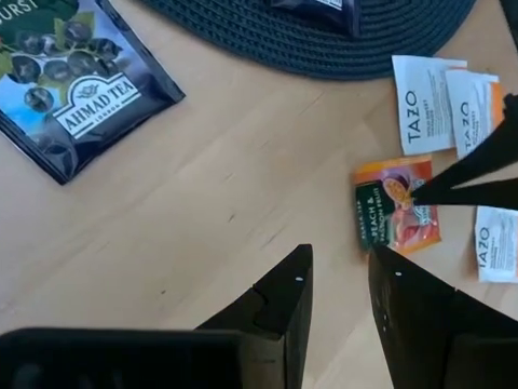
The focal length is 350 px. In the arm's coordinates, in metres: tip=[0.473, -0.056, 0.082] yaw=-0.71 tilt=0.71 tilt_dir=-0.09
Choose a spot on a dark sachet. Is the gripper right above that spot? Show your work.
Dark sachet: pixel (55, 70)
Going straight down, the gripper lands at: (227, 241)
Error right in the picture ≈ -0.073 m
Error up in the picture ≈ 0.069 m
Picture right, in the arm's axes = (cos(yaw), sin(yaw)) = (cos(-0.71), sin(-0.71)) = (0.758, -0.652)
Picture up, in the arm's axes = (-sin(yaw), cos(yaw)) = (0.652, 0.758)
Move = error right × picture right + error up × picture up = -0.073 × (0.758, -0.652) + 0.069 × (0.652, 0.758) = (-0.010, 0.100) m
Target = tip + move = (0.473, -0.056) + (-0.010, 0.100) = (0.463, 0.044) m
Length of the move = √((-0.010)² + 0.100²) = 0.100 m
Lined up (within 0.02 m)? 0.100 ≥ 0.02, so no
